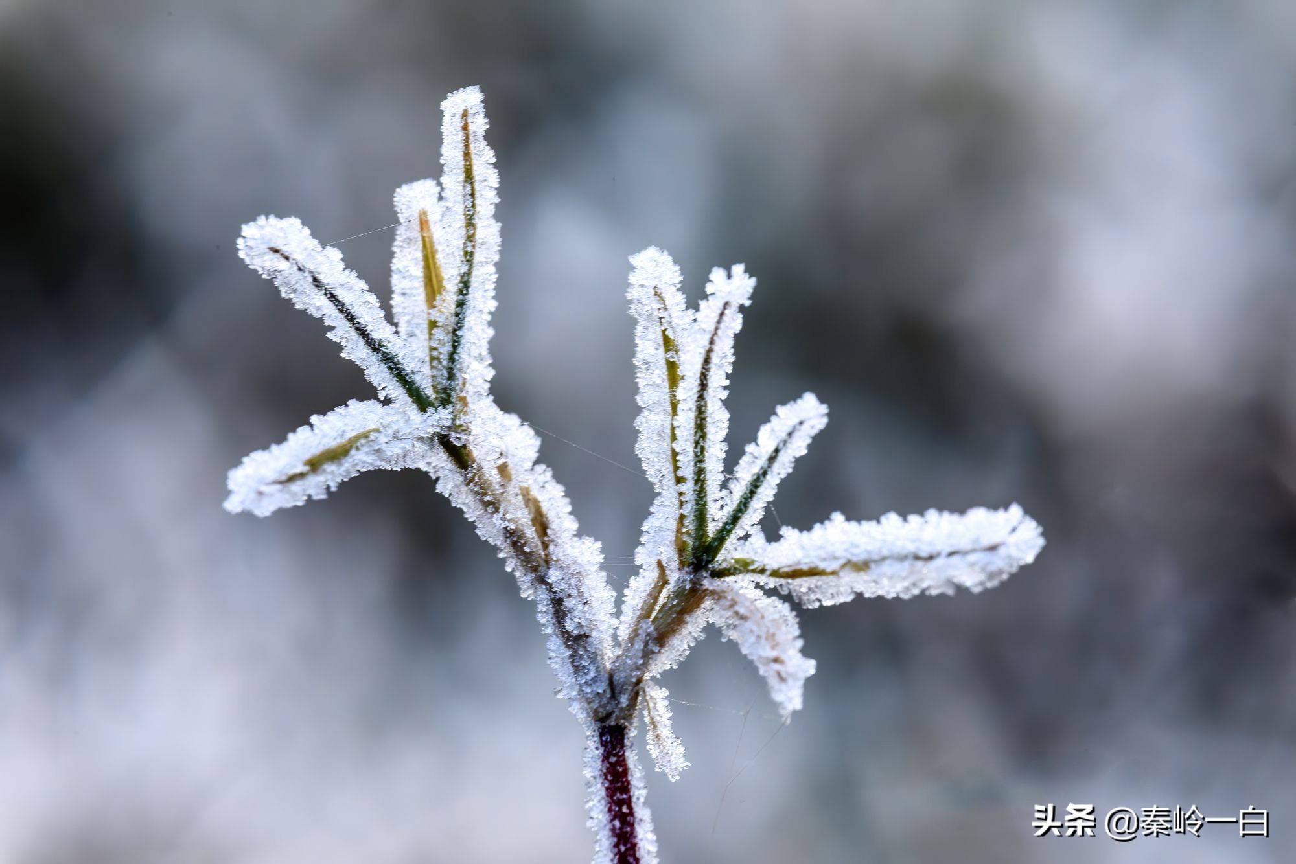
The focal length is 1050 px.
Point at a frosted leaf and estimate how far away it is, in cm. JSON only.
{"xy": [656, 417], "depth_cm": 4.9}
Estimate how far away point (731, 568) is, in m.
0.046
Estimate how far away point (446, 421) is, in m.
0.047
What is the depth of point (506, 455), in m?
0.048
